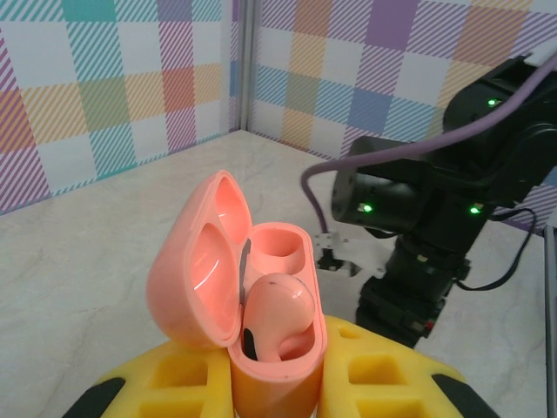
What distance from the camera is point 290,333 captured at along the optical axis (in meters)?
0.073

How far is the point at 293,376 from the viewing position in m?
0.066

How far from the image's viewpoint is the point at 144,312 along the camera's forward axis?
15.20 inches

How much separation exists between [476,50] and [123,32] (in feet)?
2.067

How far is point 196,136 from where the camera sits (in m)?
0.840

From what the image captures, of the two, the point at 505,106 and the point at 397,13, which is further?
the point at 397,13

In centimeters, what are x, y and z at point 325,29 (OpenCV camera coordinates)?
(11.3, -39.7, 74.5)

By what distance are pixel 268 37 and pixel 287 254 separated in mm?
842

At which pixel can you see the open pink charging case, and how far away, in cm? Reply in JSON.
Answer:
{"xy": [209, 270], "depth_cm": 7.7}

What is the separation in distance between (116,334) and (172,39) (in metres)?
0.578

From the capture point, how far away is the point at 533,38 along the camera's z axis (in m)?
0.560

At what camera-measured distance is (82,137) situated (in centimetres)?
60.1

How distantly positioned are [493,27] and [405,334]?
57.2 cm

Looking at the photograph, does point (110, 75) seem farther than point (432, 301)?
Yes

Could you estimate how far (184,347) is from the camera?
70 mm

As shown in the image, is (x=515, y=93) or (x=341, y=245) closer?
(x=515, y=93)

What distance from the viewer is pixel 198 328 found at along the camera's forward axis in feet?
0.205

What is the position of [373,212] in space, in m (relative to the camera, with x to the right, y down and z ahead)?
(0.075, 0.002, 0.257)
